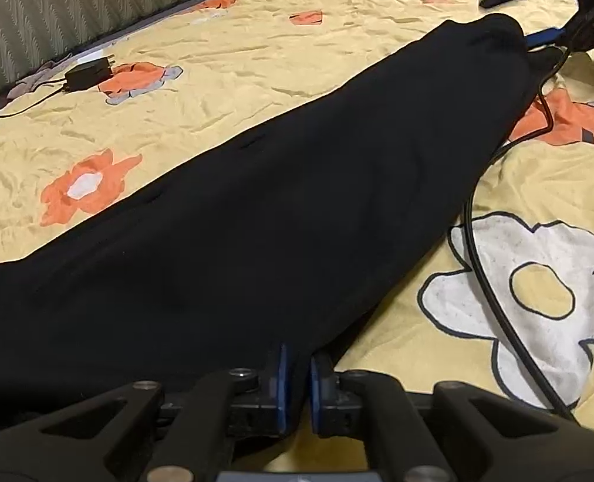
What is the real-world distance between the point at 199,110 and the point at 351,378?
13.25 inches

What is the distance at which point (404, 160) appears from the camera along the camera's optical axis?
24.1 centimetres

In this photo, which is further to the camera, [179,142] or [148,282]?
[179,142]

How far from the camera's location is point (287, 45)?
1.614 feet

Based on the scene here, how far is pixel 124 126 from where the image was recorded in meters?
0.396

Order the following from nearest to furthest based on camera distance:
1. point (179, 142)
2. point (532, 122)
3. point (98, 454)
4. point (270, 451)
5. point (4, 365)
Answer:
point (98, 454), point (270, 451), point (4, 365), point (532, 122), point (179, 142)

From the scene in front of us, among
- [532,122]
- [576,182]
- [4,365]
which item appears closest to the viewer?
[4,365]

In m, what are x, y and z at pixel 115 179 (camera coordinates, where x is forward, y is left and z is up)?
(0.314, 0.139, 0.047)

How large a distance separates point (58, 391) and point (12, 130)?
1.617ft

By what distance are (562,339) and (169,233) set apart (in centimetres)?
18.6

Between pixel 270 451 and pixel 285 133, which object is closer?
pixel 270 451

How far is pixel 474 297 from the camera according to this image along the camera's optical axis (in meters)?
0.174

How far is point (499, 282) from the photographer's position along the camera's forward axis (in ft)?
0.575

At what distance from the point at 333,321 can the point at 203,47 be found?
0.518 metres

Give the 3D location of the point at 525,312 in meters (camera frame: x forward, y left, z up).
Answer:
(0.160, -0.093, -0.029)

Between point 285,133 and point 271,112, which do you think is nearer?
point 285,133

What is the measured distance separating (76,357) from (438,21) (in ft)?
1.785

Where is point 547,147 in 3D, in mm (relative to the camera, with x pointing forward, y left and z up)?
(246, -162, 61)

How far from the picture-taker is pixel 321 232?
208 mm

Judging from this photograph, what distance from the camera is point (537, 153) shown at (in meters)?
0.243

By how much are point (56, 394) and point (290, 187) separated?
155 millimetres

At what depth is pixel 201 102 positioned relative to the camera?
1.309ft

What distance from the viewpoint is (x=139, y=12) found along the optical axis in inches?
44.51
